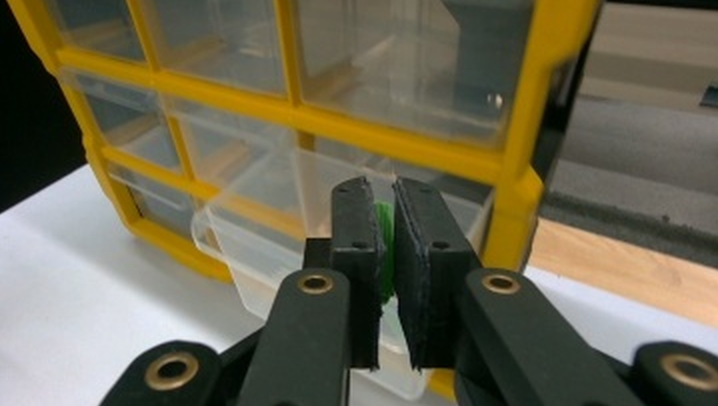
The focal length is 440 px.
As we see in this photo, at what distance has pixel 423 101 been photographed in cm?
20.5

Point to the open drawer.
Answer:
(263, 239)

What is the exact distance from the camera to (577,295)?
39.8cm

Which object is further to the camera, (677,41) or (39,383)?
(677,41)

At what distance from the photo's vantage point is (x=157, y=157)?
1.193 feet

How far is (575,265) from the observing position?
1.486 feet

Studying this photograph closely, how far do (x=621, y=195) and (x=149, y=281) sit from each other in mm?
1515

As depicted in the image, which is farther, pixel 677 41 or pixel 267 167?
pixel 677 41

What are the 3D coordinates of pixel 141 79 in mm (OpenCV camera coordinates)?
(-156, -89, 302)

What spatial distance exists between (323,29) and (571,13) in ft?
0.370

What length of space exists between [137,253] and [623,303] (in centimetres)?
47.5

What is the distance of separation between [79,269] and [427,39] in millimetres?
437

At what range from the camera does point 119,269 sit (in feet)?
1.454

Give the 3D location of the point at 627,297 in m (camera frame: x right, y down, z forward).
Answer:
(0.253, 0.089, 0.422)

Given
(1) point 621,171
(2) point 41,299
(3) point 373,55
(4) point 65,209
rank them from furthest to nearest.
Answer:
(1) point 621,171 > (4) point 65,209 > (2) point 41,299 > (3) point 373,55

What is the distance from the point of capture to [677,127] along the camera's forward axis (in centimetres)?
177.6

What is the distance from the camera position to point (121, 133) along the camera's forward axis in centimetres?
37.2

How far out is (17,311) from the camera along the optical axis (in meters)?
0.406
